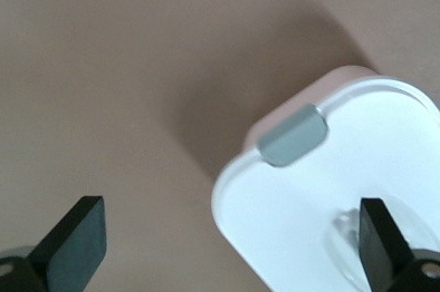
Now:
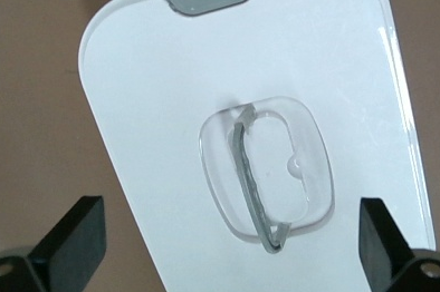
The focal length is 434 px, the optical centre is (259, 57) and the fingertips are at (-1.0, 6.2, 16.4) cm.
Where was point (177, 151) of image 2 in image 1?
[311, 259]
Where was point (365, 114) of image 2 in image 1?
out of view
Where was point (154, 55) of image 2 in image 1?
[270, 200]
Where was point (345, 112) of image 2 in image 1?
[428, 190]
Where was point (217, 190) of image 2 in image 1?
[351, 276]
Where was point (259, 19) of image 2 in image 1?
[338, 150]
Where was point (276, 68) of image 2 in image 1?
[363, 178]
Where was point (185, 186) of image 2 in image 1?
[327, 282]
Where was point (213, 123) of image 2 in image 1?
[331, 230]
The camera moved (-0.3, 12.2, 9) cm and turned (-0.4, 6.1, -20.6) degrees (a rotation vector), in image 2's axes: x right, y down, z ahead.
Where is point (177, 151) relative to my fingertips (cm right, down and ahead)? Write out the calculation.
Match in image 1: (311, 259)
Lens distortion: small
Corrected for the turn = (311, 259) rotated by (0.4, -6.1, 20.6) degrees = (192, 253)
Shift in y = 253 - 151 = 102 px
Pixels from centre = 253 - 57 = 196 px
Depth = (focal length * move down - pixels from centre * move ahead) / shift = (434 * 12.2 - 196 * 9) / 102 = (5294.8 - 1764) / 102 = 3530.8 / 102 = 34.6 cm
Right of the camera = (x - centre x) * depth / focal length = (177 - 259) * 34.6 / 434 = -6.5 cm
Down from the camera = (y - centre y) * depth / focal length = (151 - 57) * 34.6 / 434 = 7.5 cm
From the fingertips = (right, down, depth) - fingertips = (-6.5, 7.5, 34.6) - (-1.0, 6.2, 16.4) = (-5.5, 1.3, 18.2) cm
Between the fingers? no
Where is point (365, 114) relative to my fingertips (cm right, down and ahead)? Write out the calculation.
Match in image 1: out of view, so can't triangulate
Depth ~ 32.9 cm
Right of the camera = (x - centre x) * depth / focal length = (365 - 259) * 32.9 / 434 = 8.0 cm
Down from the camera = (y - centre y) * depth / focal length = (114 - 57) * 32.9 / 434 = 4.3 cm
From the fingertips = (right, down, depth) - fingertips = (8.0, 4.3, 32.9) - (-1.0, 6.2, 16.4) = (9.0, -1.9, 16.5) cm
Between the fingers? no
